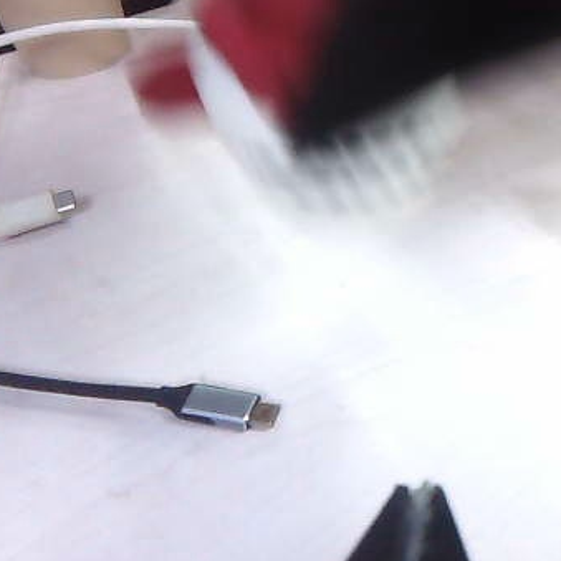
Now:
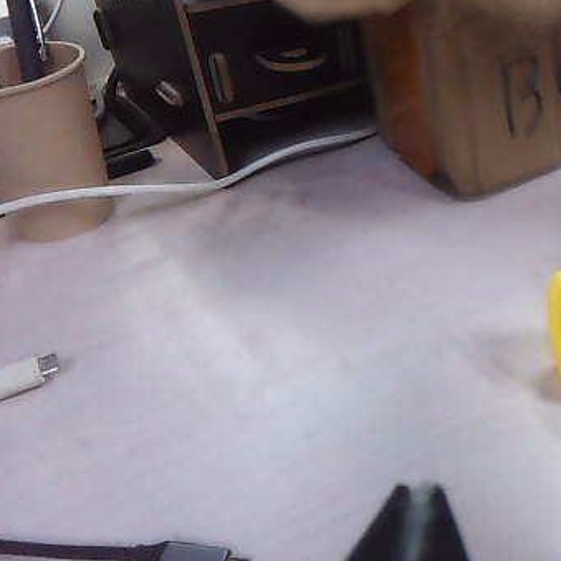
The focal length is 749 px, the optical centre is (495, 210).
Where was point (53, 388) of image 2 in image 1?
[70, 226]
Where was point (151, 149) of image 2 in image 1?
out of view
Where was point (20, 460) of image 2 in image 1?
[38, 297]
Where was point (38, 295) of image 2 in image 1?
[53, 132]
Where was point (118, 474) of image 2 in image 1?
[141, 315]
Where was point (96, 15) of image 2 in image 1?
out of view
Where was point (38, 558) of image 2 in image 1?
[59, 395]
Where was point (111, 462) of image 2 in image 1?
[134, 303]
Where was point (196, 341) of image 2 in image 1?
[220, 186]
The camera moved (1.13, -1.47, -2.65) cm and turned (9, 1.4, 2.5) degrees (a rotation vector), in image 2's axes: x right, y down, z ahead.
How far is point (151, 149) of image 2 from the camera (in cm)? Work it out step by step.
In image 1: out of view, so can't triangulate
Depth by eye ~ 51.4 cm
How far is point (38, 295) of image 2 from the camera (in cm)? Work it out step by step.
In image 1: (53, 132)
Lens distortion: small
With the camera's turn undone = (53, 132) rotated by (-9, -1.4, -2.5) degrees = (28, 270)
Shift in y = 270 - 295 = -25 px
Pixels from centre = 270 - 210 = 60 px
Depth = (focal length * move down - pixels from centre * move ahead) / shift = (749 * (-1.47) - 60 * (-2.65)) / (-25) = (-1101.03 - (-159)) / (-25) = -942.03 / (-25) = 37.7 cm
